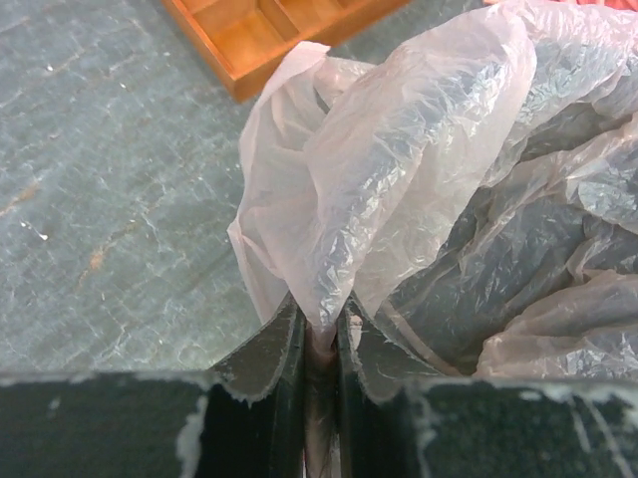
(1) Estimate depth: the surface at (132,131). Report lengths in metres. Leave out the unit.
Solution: 0.455
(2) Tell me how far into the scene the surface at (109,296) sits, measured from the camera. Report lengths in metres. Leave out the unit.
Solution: 0.418
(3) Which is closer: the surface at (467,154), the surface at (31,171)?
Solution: surface at (467,154)
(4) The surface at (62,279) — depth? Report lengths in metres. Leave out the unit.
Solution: 0.418
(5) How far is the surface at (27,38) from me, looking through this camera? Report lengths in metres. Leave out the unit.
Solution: 0.469
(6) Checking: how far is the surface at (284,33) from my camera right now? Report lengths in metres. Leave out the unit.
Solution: 0.477
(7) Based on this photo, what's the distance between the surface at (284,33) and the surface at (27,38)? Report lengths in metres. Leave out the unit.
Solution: 0.278
